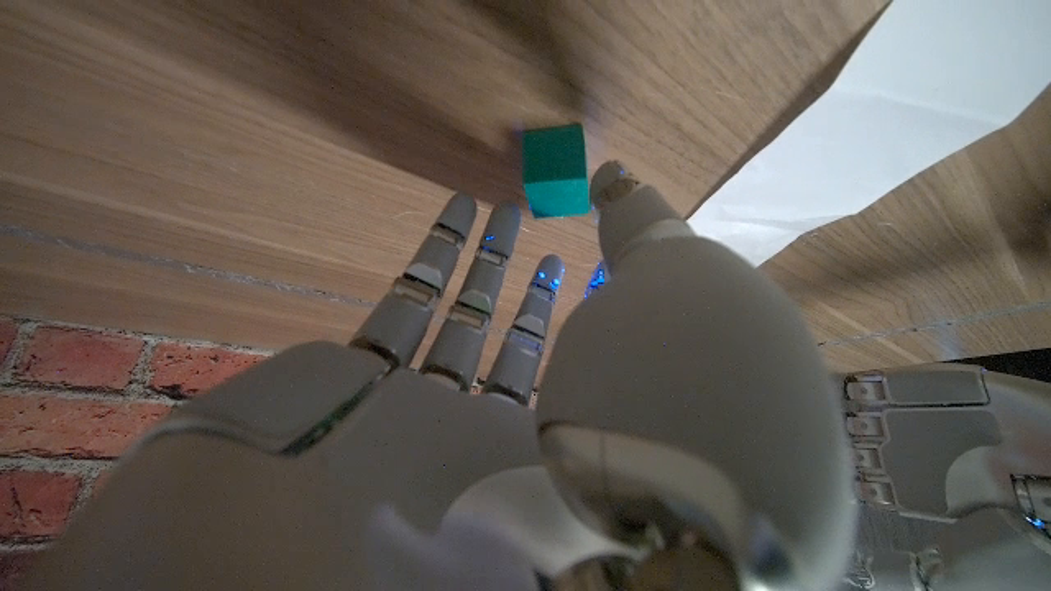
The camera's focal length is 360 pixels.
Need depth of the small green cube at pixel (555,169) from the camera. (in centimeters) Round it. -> Around 15 centimeters.
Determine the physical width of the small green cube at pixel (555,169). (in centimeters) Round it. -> Around 3 centimeters.
